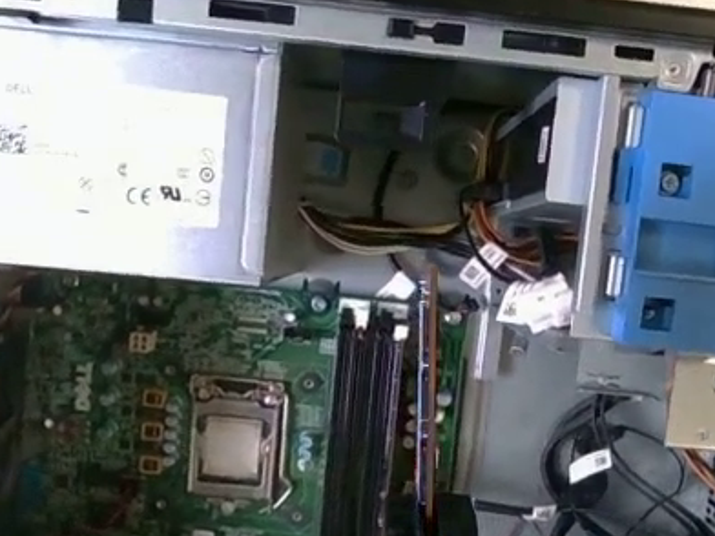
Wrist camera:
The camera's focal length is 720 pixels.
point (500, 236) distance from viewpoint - 14.1in
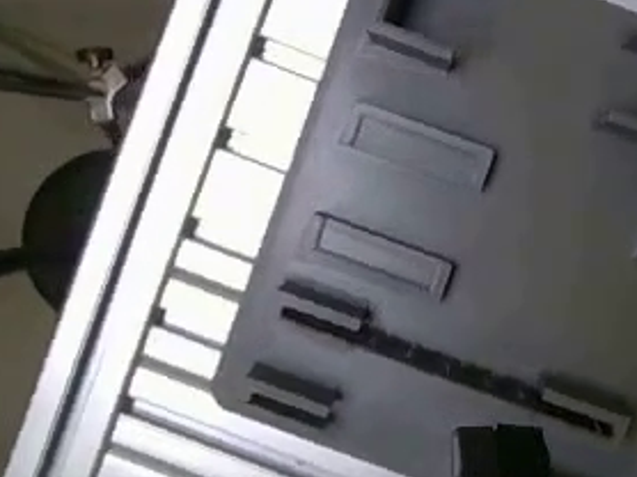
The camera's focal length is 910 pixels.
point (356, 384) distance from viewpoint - 14.6in
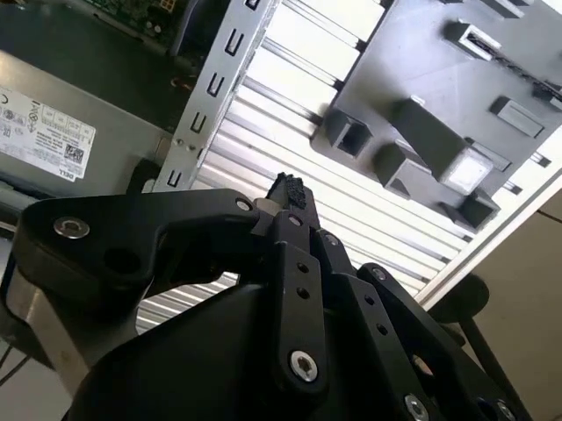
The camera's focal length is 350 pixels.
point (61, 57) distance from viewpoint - 8.2in
